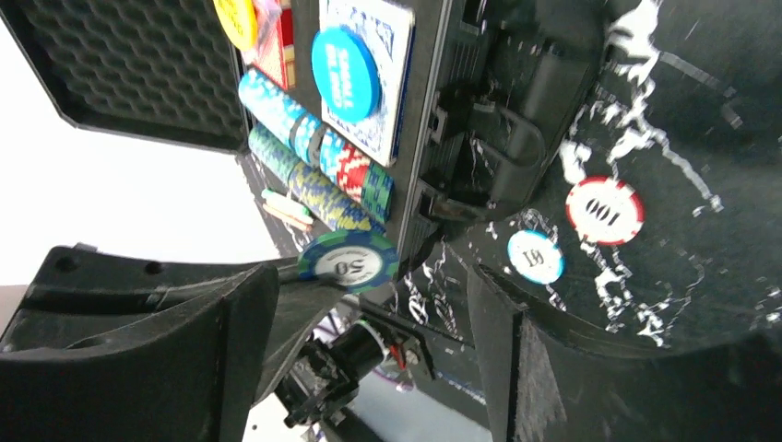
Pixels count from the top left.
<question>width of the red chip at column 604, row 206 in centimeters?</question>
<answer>about 3.9 cm</answer>
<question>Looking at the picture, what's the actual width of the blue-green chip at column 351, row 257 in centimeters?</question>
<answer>about 3.9 cm</answer>
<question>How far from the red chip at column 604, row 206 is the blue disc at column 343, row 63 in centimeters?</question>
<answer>about 15.6 cm</answer>
